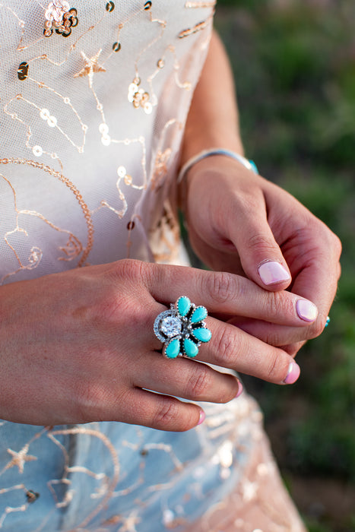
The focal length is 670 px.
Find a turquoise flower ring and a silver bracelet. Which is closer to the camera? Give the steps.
Turquoise flower ring: pixel (182, 329), depth ≈ 37.7 cm
Silver bracelet: pixel (216, 152), depth ≈ 51.6 cm
Comparison: 37.7 < 51.6
Answer: turquoise flower ring
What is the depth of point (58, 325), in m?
0.386
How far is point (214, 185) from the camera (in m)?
0.471
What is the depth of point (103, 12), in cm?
40.3
